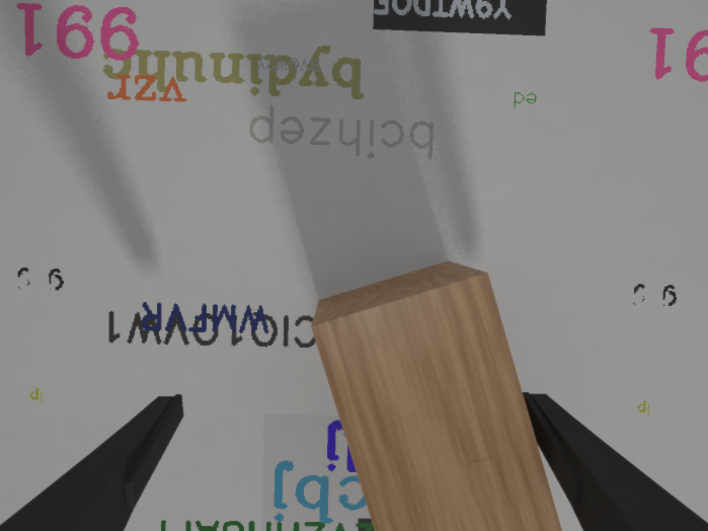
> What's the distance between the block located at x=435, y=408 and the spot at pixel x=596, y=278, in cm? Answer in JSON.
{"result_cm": 8.5}
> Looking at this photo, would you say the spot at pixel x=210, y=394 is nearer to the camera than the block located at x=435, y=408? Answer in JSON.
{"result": false}
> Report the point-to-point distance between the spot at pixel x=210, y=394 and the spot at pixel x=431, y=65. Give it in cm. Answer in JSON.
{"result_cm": 12.8}
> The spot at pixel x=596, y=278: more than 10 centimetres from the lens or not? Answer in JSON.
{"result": true}
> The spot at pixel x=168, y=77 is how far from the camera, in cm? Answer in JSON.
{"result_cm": 18.4}
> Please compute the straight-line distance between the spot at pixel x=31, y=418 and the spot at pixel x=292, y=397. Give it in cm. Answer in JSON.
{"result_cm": 8.5}
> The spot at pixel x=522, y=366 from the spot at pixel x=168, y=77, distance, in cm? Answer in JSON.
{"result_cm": 14.8}
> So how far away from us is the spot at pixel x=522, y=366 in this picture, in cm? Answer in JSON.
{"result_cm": 19.3}
